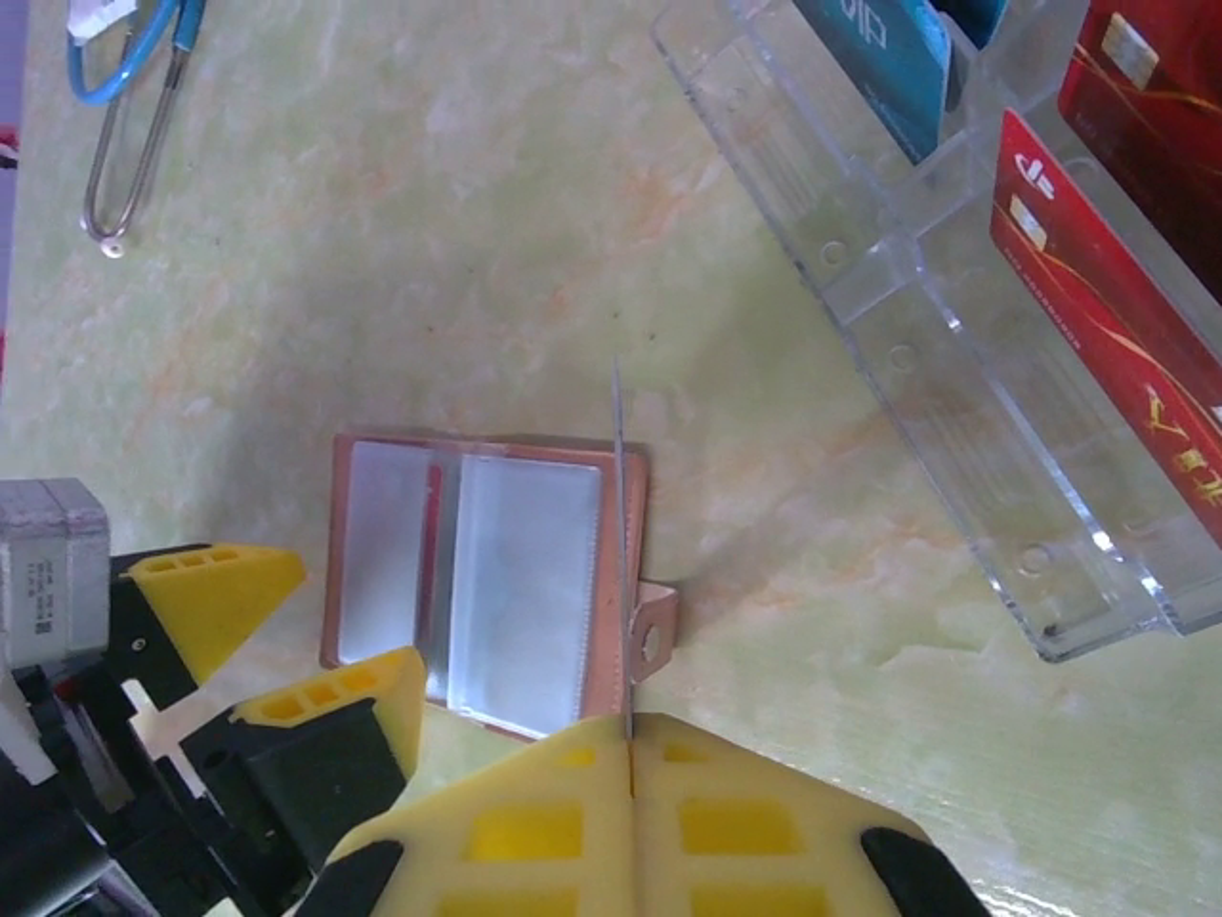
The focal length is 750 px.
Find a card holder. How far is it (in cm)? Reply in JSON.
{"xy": [472, 545], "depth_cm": 28.1}
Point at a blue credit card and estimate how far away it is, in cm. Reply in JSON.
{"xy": [888, 42], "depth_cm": 15.2}
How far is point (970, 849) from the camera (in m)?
0.19
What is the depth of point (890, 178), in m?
0.20
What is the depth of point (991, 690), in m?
0.19
